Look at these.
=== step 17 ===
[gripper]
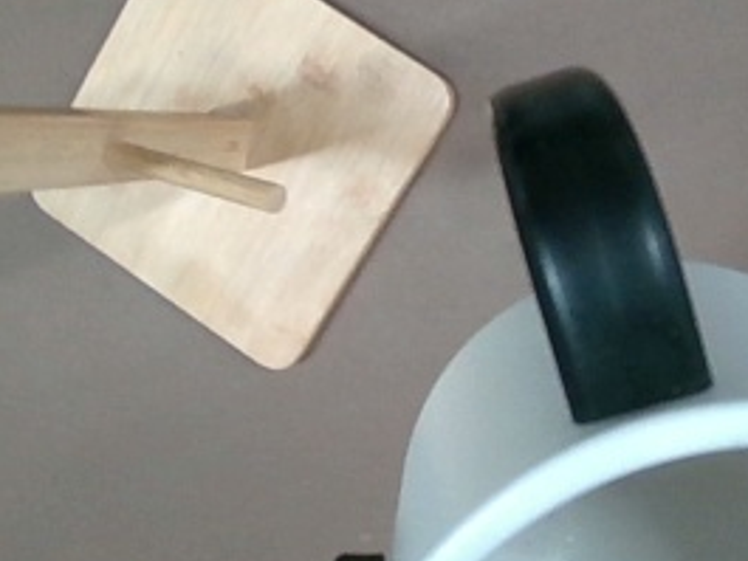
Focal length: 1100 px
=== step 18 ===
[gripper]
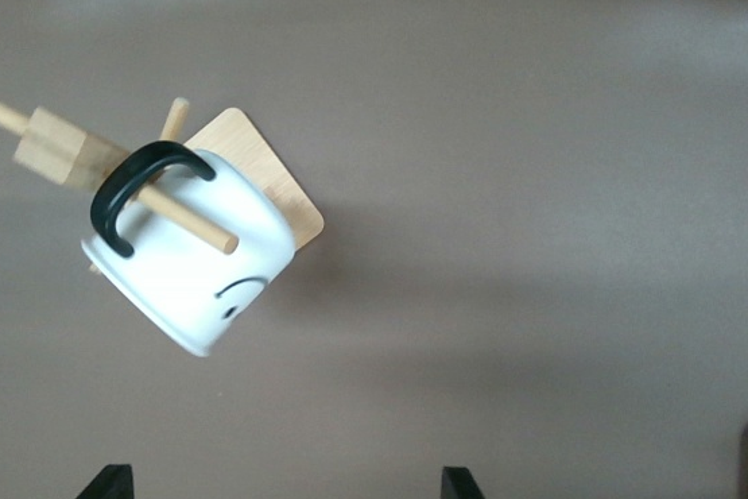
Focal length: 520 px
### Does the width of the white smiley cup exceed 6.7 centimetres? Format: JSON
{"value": true}

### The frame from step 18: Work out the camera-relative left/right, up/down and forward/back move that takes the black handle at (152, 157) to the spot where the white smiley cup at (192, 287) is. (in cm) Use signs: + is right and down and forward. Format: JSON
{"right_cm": 0.9, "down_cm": 5.9, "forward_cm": 3.5}

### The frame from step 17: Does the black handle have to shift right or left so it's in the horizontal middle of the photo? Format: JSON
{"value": "left"}

